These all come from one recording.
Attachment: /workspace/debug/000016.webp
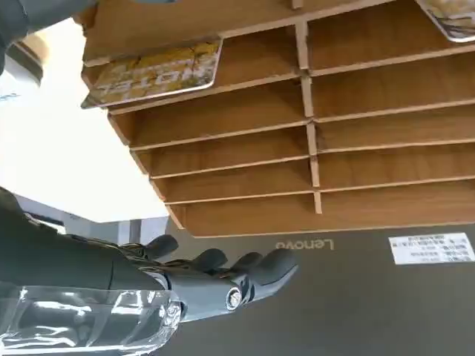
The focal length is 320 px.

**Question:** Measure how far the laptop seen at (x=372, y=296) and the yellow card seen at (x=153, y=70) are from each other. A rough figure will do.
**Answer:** roughly 28 cm

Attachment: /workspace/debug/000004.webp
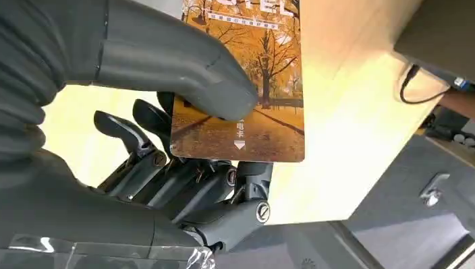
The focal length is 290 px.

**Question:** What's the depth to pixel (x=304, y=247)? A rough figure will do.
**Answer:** roughly 140 cm

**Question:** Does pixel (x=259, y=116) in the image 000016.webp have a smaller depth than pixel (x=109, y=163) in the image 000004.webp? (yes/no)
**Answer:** yes

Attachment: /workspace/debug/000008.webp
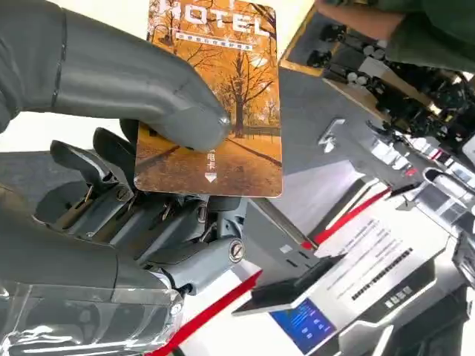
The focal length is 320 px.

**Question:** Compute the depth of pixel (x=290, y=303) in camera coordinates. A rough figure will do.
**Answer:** roughly 108 cm

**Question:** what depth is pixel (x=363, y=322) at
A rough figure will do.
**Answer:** roughly 796 cm

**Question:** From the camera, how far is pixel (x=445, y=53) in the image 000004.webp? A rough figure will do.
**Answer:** roughly 28 cm

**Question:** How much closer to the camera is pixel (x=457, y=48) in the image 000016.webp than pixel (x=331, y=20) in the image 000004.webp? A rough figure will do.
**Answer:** 18 cm

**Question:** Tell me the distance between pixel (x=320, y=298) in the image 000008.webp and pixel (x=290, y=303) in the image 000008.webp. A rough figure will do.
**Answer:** roughly 824 cm

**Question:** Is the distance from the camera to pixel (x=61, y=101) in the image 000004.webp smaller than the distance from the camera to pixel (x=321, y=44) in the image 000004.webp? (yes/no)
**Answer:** yes

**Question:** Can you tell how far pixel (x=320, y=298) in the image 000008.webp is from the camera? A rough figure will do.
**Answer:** roughly 858 cm

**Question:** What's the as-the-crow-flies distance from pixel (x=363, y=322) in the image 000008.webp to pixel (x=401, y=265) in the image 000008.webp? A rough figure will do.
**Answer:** roughly 173 cm

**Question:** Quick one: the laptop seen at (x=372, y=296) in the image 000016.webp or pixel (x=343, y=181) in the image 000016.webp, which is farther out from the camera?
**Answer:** the laptop seen at (x=372, y=296) in the image 000016.webp

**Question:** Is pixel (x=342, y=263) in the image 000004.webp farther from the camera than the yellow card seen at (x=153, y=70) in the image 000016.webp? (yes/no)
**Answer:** yes

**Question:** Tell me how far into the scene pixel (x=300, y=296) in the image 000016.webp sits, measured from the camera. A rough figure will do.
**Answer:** roughly 32 cm

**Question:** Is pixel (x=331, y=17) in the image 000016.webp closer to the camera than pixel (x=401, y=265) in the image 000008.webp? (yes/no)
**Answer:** yes

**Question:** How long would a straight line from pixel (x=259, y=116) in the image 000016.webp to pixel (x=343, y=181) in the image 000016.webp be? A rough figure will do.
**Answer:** roughly 7 cm

